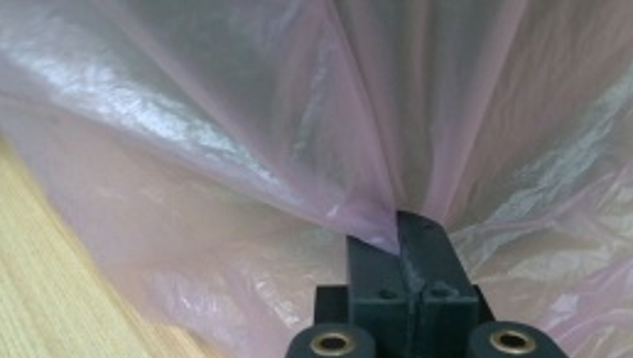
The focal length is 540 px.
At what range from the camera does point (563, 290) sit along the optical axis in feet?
0.473

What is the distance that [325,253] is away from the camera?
13.9cm

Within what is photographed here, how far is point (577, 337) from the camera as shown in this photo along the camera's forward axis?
5.11 inches

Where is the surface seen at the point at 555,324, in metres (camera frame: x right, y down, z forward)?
(0.063, 0.039, 0.135)

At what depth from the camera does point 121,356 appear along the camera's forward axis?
0.177 m

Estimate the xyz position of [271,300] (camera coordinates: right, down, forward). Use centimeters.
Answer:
(-1.2, 3.4, 14.7)

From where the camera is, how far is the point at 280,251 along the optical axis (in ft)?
0.478

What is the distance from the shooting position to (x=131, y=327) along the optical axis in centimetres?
18.4

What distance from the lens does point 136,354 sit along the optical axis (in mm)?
175

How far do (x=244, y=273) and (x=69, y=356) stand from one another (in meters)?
0.080

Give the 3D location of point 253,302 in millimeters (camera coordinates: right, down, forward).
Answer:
(-17, 35, 150)

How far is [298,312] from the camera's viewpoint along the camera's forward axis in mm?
144

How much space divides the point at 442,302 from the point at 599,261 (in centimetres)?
10.0

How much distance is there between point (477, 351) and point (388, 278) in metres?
0.021

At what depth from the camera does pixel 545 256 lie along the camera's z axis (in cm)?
15.5

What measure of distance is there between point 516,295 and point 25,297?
185 millimetres

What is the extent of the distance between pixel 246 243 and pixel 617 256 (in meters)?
0.107
